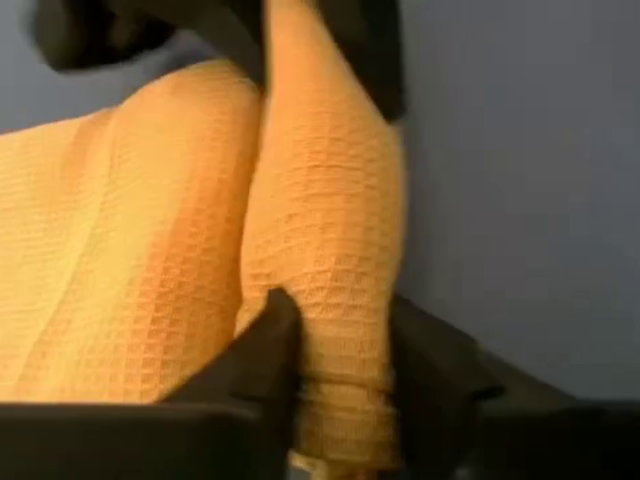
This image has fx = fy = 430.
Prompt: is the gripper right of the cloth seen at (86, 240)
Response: yes

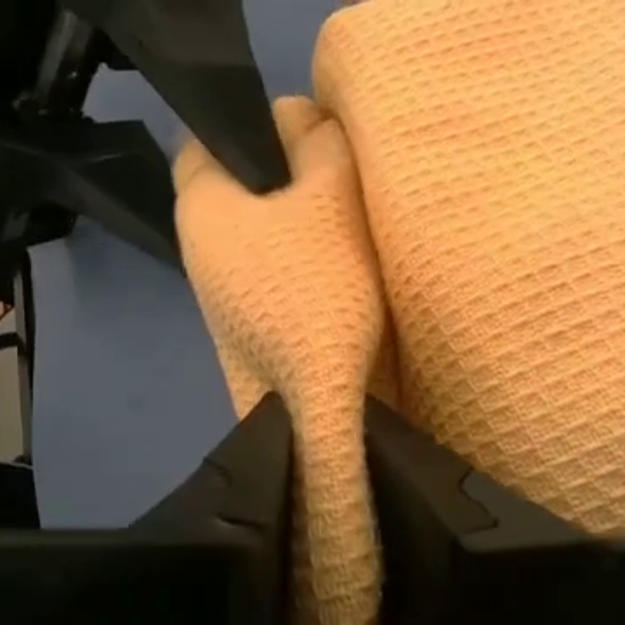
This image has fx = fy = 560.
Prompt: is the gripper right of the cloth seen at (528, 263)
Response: no

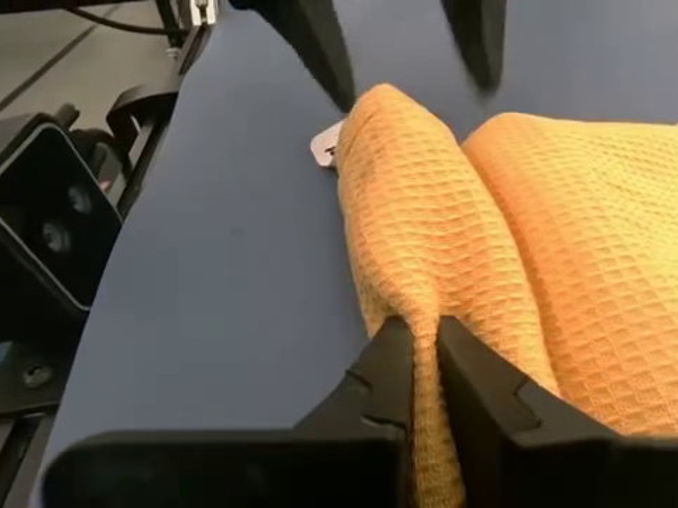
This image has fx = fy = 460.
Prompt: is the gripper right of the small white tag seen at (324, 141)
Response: yes

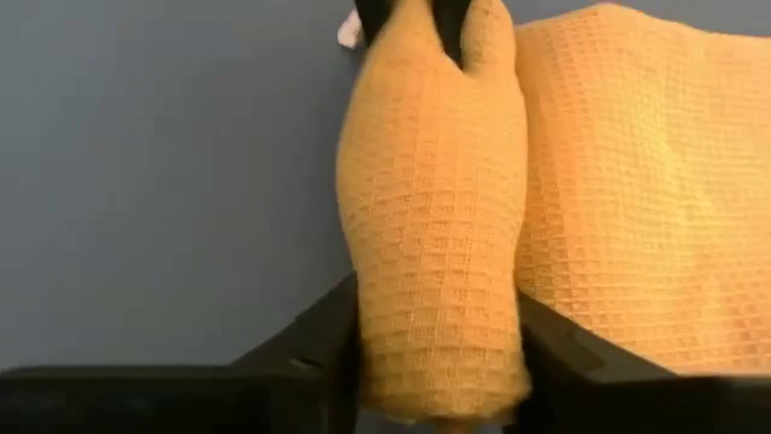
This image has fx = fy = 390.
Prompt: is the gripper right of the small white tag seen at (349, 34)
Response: yes

